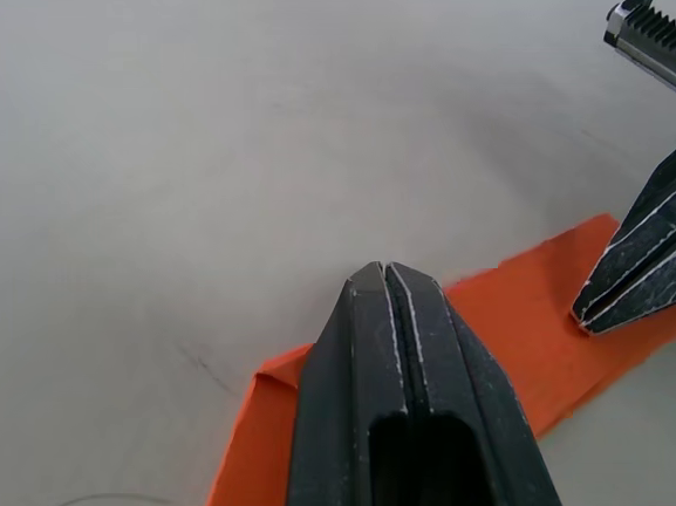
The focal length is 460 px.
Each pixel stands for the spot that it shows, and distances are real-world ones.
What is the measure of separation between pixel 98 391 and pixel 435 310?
0.063m

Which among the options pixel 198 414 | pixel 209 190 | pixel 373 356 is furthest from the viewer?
pixel 209 190

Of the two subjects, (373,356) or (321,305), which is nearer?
(373,356)

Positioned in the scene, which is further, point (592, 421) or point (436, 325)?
point (592, 421)

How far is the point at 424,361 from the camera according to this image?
0.205 ft

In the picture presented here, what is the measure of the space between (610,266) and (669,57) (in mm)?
68

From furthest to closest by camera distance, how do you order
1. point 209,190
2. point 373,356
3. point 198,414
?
point 209,190 → point 198,414 → point 373,356

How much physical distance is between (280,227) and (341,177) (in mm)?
25

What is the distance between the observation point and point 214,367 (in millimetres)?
90

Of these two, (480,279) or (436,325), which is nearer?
(436,325)

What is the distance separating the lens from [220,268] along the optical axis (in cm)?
10.3

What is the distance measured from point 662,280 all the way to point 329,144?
8.9 cm

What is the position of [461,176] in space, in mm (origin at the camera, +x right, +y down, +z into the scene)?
(36, -22, 133)

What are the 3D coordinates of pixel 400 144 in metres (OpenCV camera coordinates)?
(0.019, -0.033, 0.138)

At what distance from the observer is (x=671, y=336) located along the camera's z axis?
106mm

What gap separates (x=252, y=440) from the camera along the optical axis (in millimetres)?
84

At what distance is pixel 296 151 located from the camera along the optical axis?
12.9cm

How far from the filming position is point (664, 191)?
102 mm

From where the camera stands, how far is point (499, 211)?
0.413 ft

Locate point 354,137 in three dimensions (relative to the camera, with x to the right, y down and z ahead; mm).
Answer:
(5, -34, 136)

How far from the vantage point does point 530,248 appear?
0.116 metres
